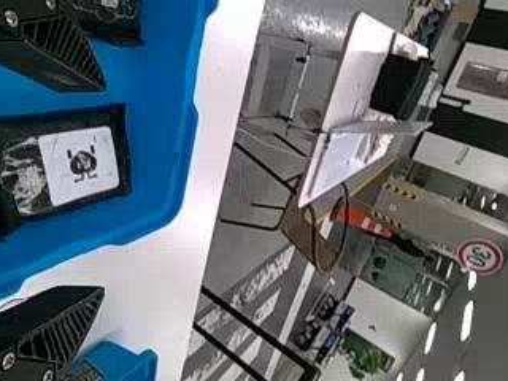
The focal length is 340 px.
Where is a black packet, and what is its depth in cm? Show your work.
Location: (40, 164)
Edge pixels: (35, 115), (44, 217)
Apparent size = sqrt((44 - 35)**2 + (217 - 115)**2) = 102 px
Real size ~ 7.8 cm
Depth = focal length * real size / apparent size = 340 * 7.8 / 102 = 26.0 cm
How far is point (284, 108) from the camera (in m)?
2.320
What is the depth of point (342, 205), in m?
5.008
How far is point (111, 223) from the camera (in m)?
0.309
